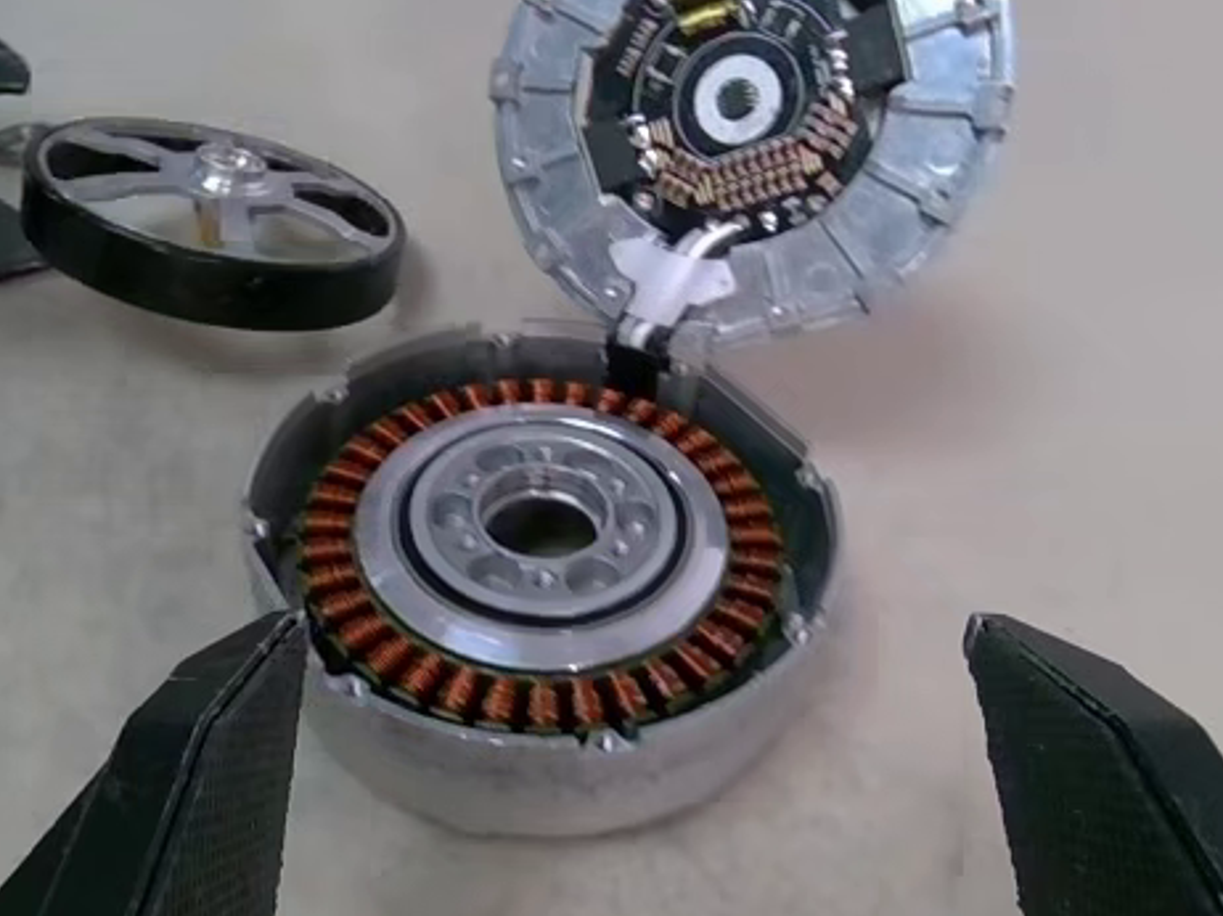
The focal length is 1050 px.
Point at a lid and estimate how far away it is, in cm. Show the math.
Pixel: (755, 64)
Edge pixels: (496, 105), (1009, 105)
Apparent size = 1009 - 496 = 513 px
Real size ~ 8.6 cm
Depth = focal length * real size / apparent size = 1050 * 8.6 / 513 = 17.6 cm
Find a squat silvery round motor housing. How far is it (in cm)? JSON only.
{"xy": [554, 546], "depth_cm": 17.0}
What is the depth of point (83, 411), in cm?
20.6
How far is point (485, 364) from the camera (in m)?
0.187
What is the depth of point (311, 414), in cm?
17.1
